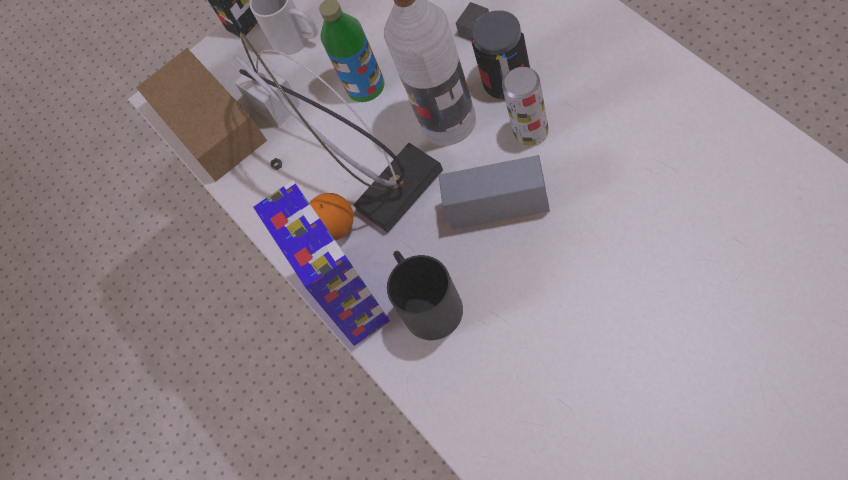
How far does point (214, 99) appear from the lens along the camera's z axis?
1505 millimetres

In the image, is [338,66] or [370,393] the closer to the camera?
[338,66]

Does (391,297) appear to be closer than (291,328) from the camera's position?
Yes

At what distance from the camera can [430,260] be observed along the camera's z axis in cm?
128.6

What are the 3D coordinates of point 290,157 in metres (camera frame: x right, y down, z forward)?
(-0.211, -0.130, 1.517)

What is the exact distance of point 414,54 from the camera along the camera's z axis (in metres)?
1.26

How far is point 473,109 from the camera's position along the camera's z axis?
1.45m

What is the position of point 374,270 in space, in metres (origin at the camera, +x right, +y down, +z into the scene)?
(-0.072, 0.044, 1.401)

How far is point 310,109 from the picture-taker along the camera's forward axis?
1.55 meters

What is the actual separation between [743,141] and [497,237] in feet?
1.23

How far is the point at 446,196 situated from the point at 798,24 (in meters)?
1.47

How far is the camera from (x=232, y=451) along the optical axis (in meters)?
2.23

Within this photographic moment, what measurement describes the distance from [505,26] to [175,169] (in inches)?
57.94

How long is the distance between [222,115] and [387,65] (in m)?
0.28

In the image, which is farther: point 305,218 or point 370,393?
point 370,393

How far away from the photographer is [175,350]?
2.38 m

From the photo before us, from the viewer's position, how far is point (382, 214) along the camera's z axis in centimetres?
140.9

